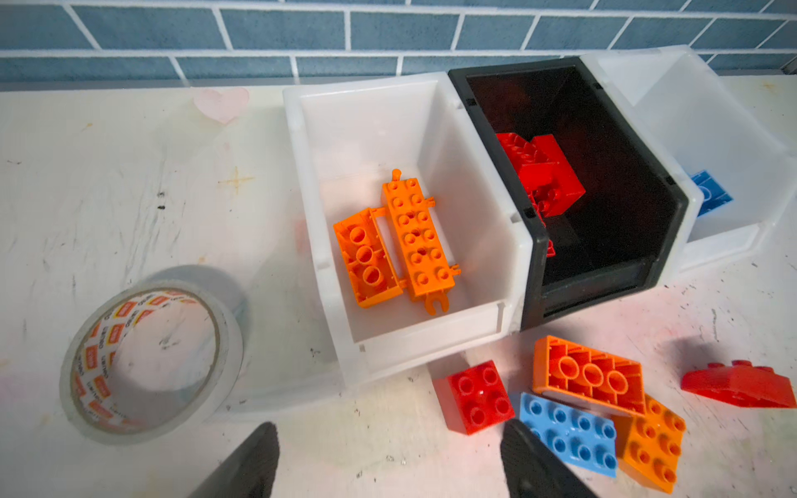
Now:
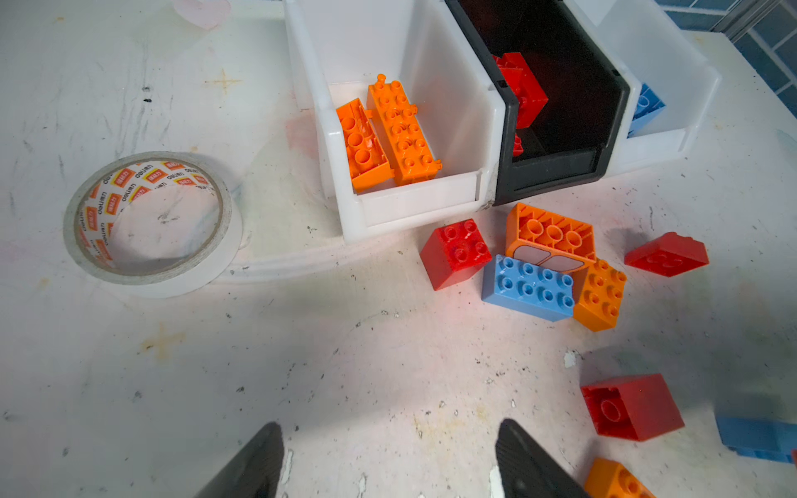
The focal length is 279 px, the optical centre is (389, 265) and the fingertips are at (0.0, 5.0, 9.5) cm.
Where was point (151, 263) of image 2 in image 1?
[148, 397]
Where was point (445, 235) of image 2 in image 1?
[458, 386]
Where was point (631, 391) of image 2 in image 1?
out of view
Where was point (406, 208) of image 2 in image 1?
[415, 348]
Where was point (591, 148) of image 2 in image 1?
[639, 260]
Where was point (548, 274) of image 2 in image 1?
[585, 422]
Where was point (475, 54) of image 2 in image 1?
[498, 172]
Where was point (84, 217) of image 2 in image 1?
[83, 360]
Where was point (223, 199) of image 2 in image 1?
[220, 335]
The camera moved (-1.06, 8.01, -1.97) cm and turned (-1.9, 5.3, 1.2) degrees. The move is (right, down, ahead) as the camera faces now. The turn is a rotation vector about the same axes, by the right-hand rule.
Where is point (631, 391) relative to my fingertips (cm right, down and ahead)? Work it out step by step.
In image 1: out of view, so can't triangulate
Estimated depth ≈ 18.4 cm
Right of the camera ≈ 16.0 cm
Down from the camera ≈ 7.7 cm
Offset = (right, down, depth) − fingertips = (16.0, 7.7, 18.4) − (0.0, 5.0, 9.5) = (16.0, 2.7, 8.9) cm
Between the fingers? no
